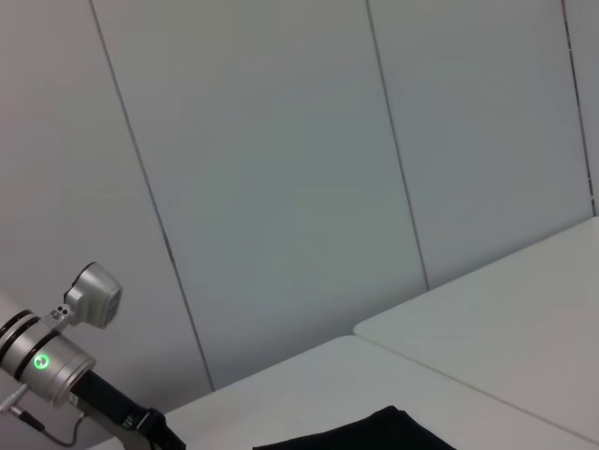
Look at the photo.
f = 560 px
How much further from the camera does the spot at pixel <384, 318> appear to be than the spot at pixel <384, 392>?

approx. 216 mm

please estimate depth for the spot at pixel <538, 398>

approx. 581 mm

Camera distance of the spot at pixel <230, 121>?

approx. 821 mm

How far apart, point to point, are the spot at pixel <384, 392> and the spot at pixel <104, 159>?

approx. 472 mm

